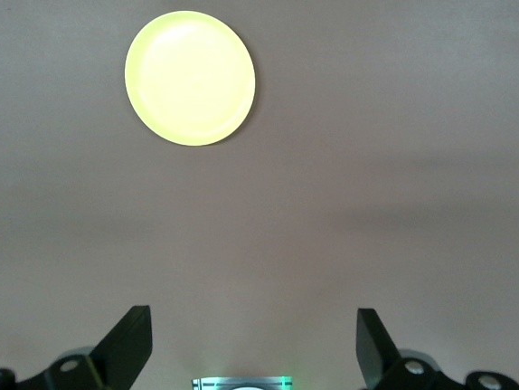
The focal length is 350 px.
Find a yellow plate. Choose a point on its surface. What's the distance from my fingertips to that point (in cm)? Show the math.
Where the fingertips would meet: at (257, 317), depth ≈ 16.4 cm
Yellow plate: at (189, 65), depth ≈ 50.3 cm
Forward = object depth - fingertip depth = 50.3 - 16.4 = 33.9 cm
Right of the fingertips ≈ -12.1 cm
Down from the fingertips ≈ -23.9 cm
Total distance = sqrt(forward^2 + right^2 + down^2) = sqrt(33.9^2 + (-12.1)^2 + (-23.9)^2) = 43.2 cm
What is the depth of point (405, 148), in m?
0.55
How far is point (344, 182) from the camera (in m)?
0.56
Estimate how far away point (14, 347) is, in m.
0.64
